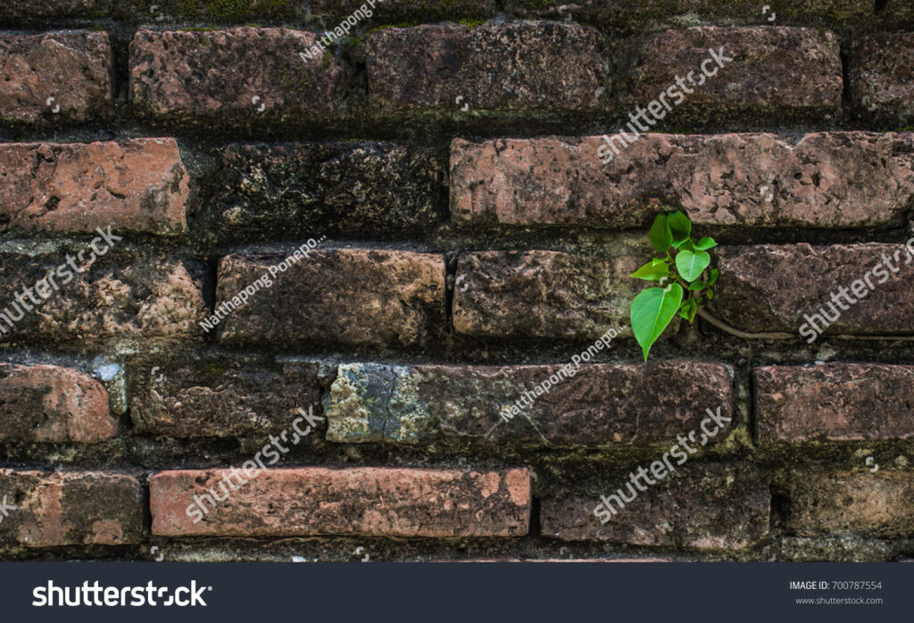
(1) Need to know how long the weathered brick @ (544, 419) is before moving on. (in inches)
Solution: It comes to about 10.0 in.
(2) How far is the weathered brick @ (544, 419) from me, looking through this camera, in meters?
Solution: Approximately 0.542 m.
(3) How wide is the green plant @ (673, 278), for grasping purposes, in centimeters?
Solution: The green plant @ (673, 278): about 4.8 cm.
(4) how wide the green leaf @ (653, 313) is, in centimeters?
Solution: Roughly 2.6 cm.
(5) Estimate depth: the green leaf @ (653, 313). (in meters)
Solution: 0.525 m or so.
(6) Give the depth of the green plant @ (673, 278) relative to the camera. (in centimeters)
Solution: That's 54.0 cm.
